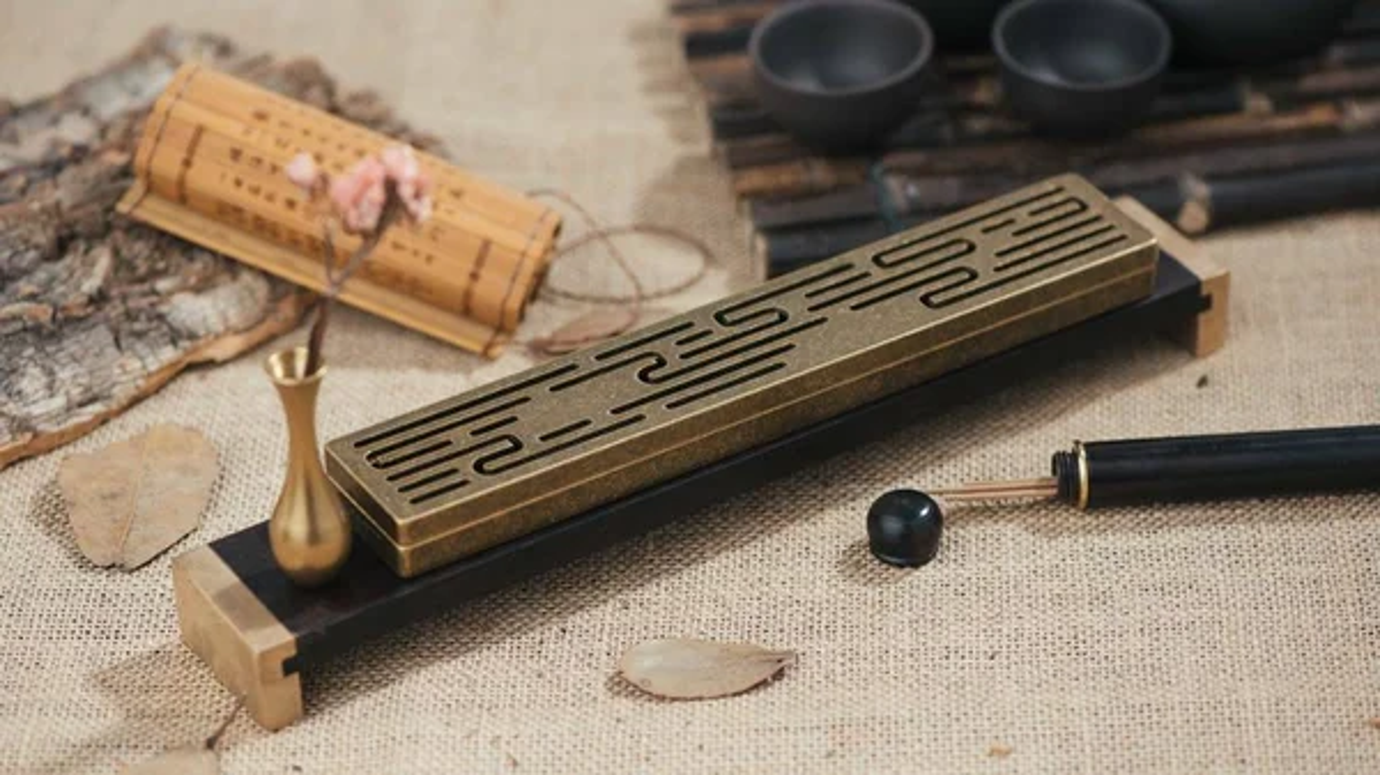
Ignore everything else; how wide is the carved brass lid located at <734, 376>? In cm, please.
3.4 centimetres
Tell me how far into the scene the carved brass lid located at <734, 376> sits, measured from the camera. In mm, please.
805 millimetres
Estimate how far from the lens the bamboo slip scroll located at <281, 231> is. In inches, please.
34.9 inches
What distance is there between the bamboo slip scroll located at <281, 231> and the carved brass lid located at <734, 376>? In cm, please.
15.1 centimetres
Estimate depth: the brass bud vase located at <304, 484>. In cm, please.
74.6 centimetres
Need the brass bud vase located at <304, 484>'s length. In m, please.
0.054 metres
